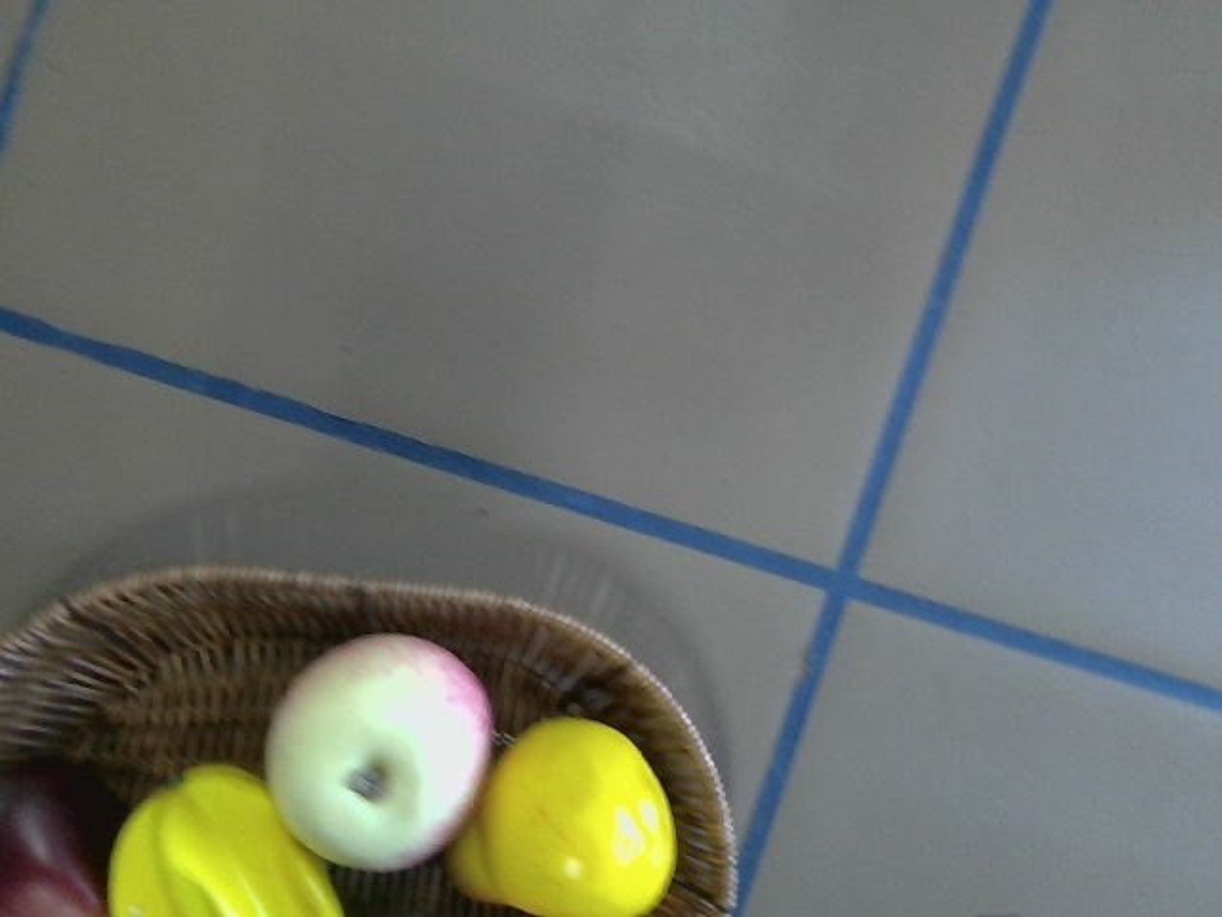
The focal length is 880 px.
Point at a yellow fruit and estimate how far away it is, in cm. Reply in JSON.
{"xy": [569, 831], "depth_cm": 29.7}
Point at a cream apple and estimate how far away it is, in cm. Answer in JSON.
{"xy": [379, 736], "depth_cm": 29.8}
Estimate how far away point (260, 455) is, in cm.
37.2
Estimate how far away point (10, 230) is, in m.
0.367
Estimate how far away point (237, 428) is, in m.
0.372
